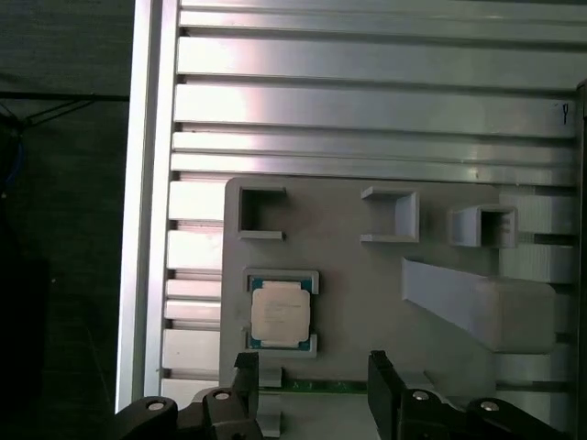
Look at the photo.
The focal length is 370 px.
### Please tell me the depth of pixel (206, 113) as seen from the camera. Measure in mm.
Around 296 mm

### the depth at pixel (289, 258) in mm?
Around 285 mm

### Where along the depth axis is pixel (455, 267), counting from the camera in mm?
Around 286 mm

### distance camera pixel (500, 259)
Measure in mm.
Around 292 mm

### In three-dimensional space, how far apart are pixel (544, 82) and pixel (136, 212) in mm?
Around 350 mm

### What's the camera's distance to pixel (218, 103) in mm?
Around 296 mm

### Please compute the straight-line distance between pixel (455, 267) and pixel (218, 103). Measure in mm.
Around 231 mm

